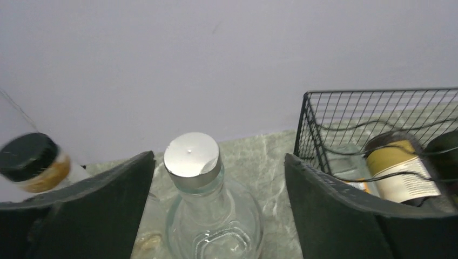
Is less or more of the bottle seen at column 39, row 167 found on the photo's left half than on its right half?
more
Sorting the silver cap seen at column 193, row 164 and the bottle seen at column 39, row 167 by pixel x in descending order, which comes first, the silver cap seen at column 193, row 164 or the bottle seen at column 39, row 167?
the silver cap
